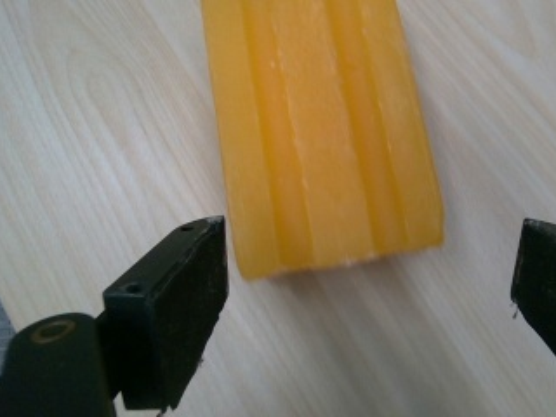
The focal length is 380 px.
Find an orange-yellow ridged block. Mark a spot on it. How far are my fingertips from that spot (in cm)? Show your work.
Where the fingertips would meet: pixel (362, 237), depth ≈ 11.2 cm
Orange-yellow ridged block: pixel (334, 195), depth ≈ 13.1 cm
Ahead = object depth − fingertip depth = 13.1 − 11.2 = 1.9 cm
Right of the fingertips ≈ -0.8 cm
Down from the fingertips ≈ -1.3 cm
Total distance = √(ahead² + right² + down²) = √(1.9² + (-0.8)² + (-1.3)²) = 2.4 cm
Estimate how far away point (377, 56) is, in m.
0.138
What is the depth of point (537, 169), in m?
0.160
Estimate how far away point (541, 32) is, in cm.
16.8
